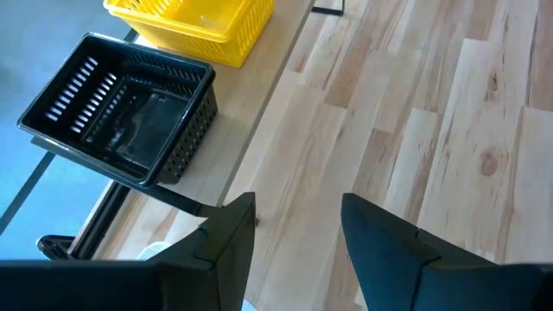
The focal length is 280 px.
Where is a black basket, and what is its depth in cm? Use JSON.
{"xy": [123, 108], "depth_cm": 31.8}
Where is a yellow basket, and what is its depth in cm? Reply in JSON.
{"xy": [185, 26], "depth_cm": 26.7}
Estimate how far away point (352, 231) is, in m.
0.093
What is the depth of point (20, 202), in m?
1.598
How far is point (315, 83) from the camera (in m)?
0.459
